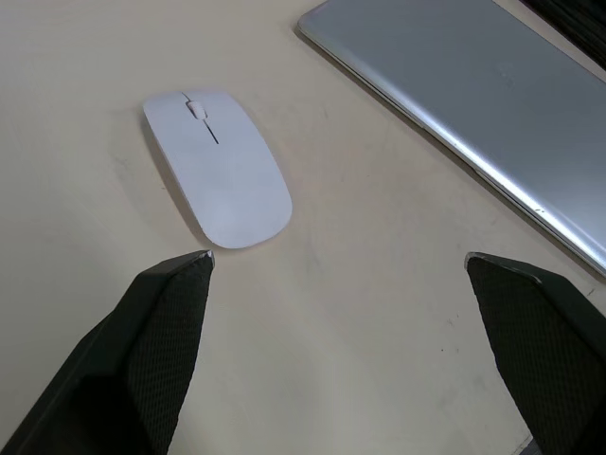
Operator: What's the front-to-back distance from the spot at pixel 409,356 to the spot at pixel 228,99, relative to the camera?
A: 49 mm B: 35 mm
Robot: A
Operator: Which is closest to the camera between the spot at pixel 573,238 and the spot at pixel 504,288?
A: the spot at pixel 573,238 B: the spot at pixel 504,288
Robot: B
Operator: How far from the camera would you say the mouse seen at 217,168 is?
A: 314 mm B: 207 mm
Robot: B
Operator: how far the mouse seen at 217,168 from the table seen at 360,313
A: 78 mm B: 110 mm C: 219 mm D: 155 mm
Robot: B
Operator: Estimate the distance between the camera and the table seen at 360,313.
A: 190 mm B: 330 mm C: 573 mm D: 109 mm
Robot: A
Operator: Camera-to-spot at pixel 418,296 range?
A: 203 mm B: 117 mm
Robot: A
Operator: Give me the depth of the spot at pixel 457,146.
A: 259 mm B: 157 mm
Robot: A
